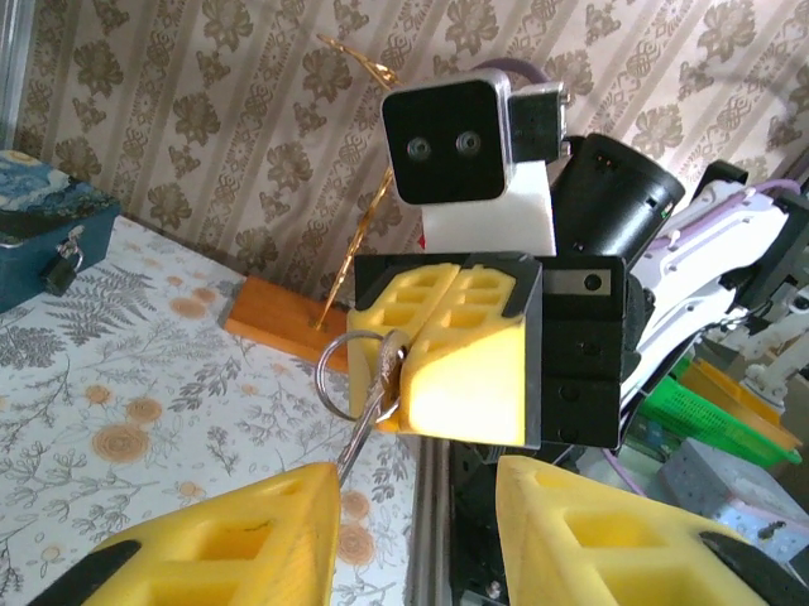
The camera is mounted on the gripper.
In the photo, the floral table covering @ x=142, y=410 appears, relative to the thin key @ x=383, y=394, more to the left.
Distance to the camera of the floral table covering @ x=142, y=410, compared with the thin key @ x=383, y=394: farther.
